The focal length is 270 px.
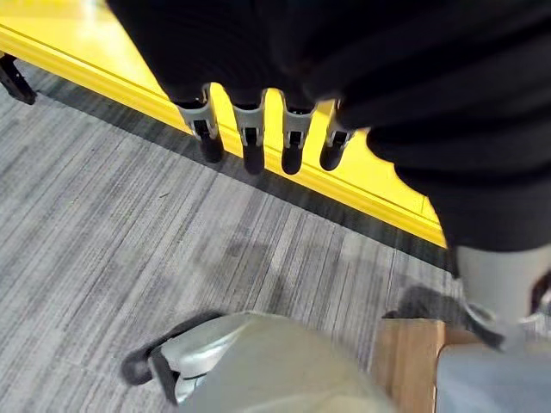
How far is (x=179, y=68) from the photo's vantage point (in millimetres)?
78

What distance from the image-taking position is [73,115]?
62.2 centimetres

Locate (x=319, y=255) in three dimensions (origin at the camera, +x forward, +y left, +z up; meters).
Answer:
(0.647, -0.095, -0.078)

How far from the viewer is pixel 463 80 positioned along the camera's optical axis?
0.048 meters

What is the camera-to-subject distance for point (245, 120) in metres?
0.130

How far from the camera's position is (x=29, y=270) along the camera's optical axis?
498 mm

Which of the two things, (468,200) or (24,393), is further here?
(24,393)

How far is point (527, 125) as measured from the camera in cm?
5.1

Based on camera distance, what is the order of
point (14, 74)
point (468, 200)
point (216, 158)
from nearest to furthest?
point (468, 200), point (216, 158), point (14, 74)

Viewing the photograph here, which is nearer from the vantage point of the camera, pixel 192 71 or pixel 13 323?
pixel 192 71

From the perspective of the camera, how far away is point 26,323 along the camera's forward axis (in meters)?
0.471

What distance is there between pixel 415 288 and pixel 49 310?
2.543 feet

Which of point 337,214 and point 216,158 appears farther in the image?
point 337,214

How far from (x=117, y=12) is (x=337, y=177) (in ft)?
1.520

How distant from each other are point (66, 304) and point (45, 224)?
164 mm

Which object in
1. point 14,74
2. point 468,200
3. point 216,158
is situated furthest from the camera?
point 14,74

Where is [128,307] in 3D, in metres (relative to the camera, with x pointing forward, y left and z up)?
(0.520, 0.292, -0.163)

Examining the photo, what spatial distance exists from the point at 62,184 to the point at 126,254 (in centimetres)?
20.2

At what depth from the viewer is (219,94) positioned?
49.6 centimetres

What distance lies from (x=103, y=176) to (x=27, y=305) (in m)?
0.281

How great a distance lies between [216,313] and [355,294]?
0.321m

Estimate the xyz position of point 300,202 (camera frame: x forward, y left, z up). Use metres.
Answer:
(0.680, -0.049, 0.052)

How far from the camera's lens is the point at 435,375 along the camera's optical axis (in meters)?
0.456
